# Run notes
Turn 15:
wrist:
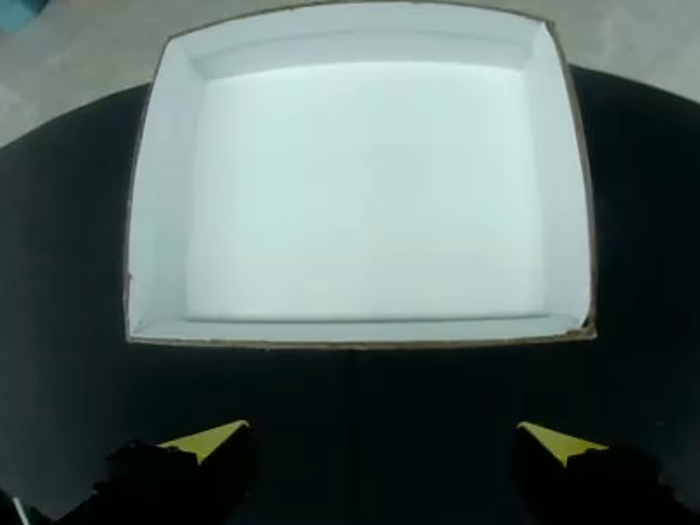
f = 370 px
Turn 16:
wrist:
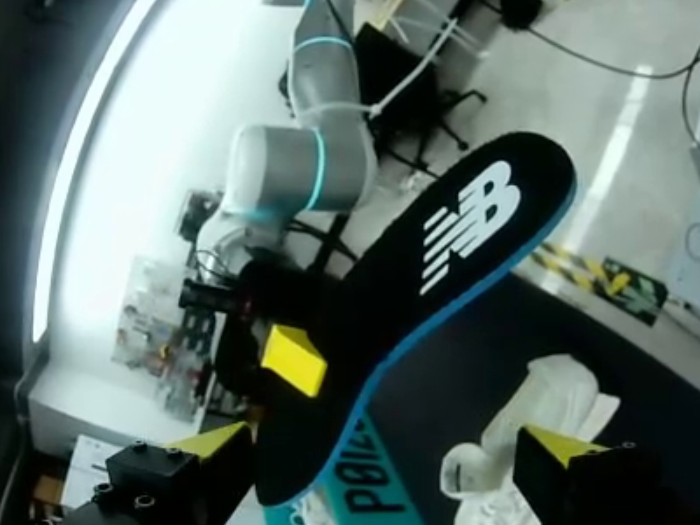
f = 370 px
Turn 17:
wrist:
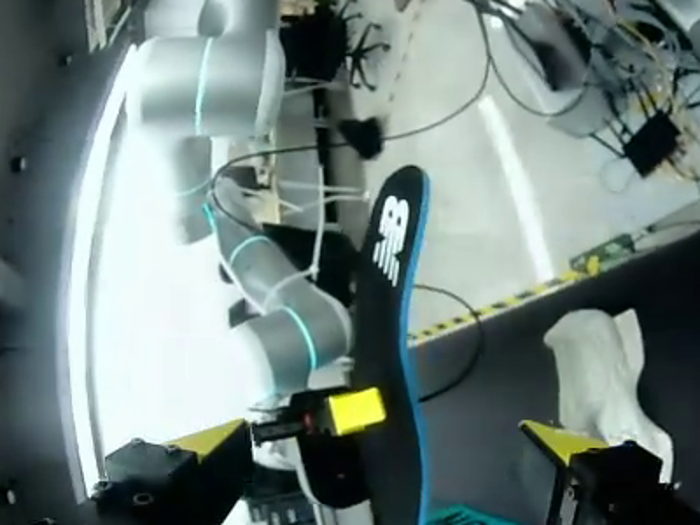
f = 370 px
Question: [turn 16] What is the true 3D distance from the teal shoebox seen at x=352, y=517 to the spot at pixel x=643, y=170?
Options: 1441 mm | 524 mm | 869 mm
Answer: 1441 mm

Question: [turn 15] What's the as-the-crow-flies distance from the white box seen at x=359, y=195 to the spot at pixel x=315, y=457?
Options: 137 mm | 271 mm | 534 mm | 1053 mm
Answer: 271 mm

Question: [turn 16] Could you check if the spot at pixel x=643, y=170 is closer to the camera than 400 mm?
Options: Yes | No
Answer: No

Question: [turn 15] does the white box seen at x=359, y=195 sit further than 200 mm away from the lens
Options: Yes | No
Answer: Yes

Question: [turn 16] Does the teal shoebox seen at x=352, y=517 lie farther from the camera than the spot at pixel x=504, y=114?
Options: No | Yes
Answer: No

